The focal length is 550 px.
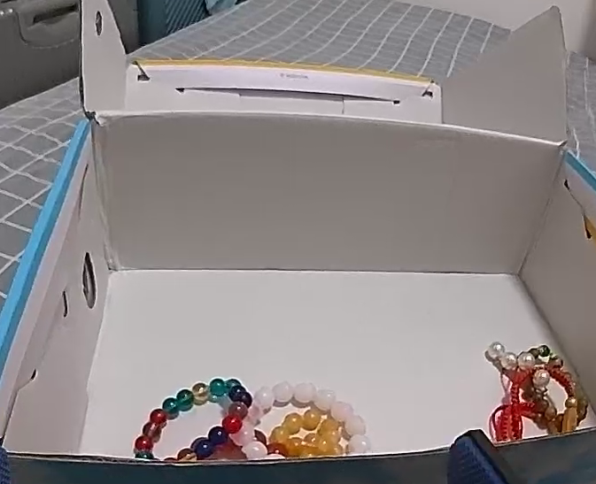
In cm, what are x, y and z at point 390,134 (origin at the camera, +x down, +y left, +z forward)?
(-7.0, -6.1, 34.8)

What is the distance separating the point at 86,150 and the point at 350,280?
205mm

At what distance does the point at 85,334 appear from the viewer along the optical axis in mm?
288

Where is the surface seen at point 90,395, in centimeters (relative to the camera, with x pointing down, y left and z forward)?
(8.6, 11.7, 28.5)

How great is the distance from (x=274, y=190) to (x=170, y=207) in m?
0.070

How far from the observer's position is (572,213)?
359 mm

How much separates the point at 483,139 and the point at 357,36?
0.818 metres

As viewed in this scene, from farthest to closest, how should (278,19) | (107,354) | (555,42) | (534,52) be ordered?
(278,19)
(534,52)
(555,42)
(107,354)

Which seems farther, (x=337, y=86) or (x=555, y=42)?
(x=337, y=86)

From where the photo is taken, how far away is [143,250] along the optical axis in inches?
14.49

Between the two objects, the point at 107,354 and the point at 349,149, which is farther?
the point at 349,149

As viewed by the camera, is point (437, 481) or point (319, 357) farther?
point (319, 357)

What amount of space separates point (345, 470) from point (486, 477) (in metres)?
0.066

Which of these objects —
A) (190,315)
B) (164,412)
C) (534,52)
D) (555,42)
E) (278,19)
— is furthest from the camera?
(278,19)

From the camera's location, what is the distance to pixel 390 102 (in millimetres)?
586

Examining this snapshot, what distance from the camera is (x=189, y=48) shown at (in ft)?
3.105

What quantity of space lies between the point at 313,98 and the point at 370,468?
47.1 centimetres

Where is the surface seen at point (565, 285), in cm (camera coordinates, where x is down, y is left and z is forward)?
(2.7, -19.7, 36.5)

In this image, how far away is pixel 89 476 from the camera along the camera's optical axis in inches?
5.47

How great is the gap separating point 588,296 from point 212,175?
0.879 ft

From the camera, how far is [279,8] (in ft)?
3.908

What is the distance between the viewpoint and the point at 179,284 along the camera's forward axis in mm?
371

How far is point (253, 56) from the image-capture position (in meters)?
0.950
